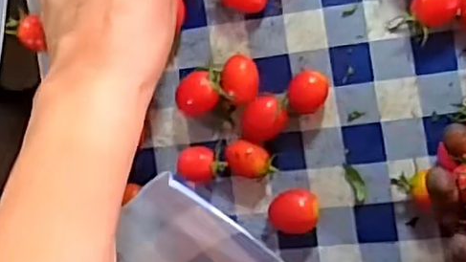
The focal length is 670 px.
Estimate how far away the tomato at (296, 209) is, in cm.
41.0
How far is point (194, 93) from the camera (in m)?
0.410
